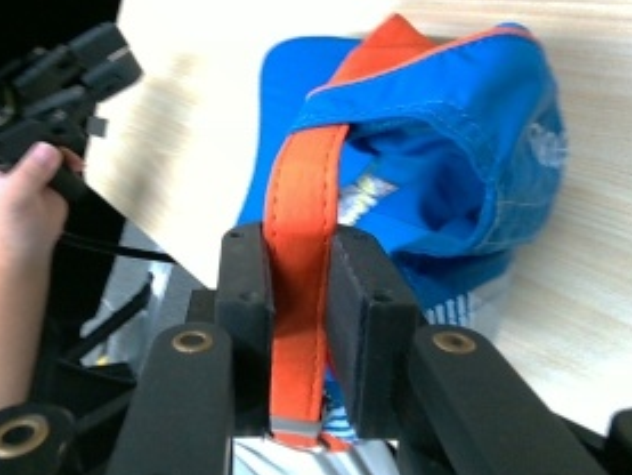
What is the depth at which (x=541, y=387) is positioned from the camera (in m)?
0.223

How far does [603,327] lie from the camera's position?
0.689 feet

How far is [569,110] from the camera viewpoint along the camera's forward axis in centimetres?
22.1

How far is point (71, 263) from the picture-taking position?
1.378 m

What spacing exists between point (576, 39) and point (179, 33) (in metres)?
0.317

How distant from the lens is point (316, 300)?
0.108 m

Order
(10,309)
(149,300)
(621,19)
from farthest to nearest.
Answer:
(149,300)
(10,309)
(621,19)

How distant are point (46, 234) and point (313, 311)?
353mm

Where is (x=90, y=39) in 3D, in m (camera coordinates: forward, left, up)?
(0.348, 0.168, 0.147)

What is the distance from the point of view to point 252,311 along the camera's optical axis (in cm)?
7.6

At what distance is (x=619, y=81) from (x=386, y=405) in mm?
190

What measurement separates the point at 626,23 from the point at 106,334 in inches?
57.81

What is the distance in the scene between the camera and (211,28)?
38.9 centimetres

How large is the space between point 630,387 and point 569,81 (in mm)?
124

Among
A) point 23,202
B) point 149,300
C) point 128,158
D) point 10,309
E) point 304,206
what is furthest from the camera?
point 149,300

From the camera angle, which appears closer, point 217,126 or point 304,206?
point 304,206

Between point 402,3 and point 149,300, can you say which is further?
point 149,300

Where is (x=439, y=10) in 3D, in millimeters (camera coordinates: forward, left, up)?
(261, -62, 116)

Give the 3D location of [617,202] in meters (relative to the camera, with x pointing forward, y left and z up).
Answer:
(0.209, -0.116, 0.014)

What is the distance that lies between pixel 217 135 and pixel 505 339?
9.68 inches

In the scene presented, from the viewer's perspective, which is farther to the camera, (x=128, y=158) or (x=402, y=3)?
(x=128, y=158)

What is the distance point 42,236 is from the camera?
37.8 cm

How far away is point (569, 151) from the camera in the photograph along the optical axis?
0.220m
